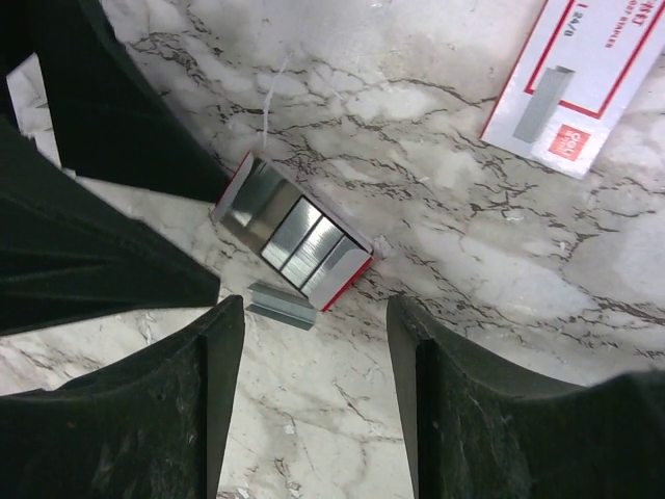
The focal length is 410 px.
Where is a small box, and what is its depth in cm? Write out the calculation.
Position in the image: (589, 52)
Edges: (525, 46), (630, 98)
Apparent span = √((630 - 525)² + (98 - 46)²) = 117 px
Actual span ≈ 3.8 cm
Distance = focal length × actual span / apparent span = 410 × 3.8 / 117 = 13.3 cm
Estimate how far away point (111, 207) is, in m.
0.12
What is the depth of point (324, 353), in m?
0.21
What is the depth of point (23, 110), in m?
0.23
